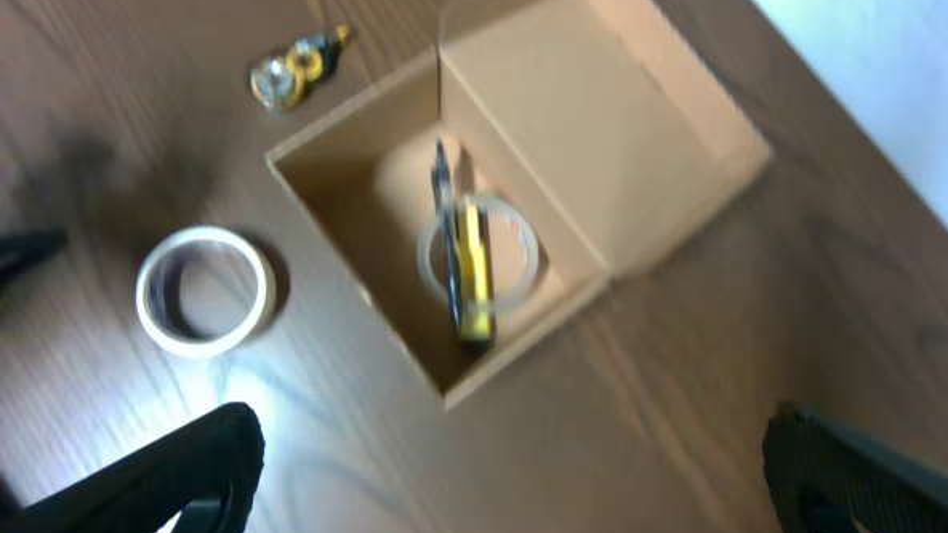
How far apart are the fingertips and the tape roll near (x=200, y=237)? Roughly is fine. ~15 in
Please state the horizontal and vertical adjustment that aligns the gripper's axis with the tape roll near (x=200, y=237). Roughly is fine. left: 9 in, then down: 3 in
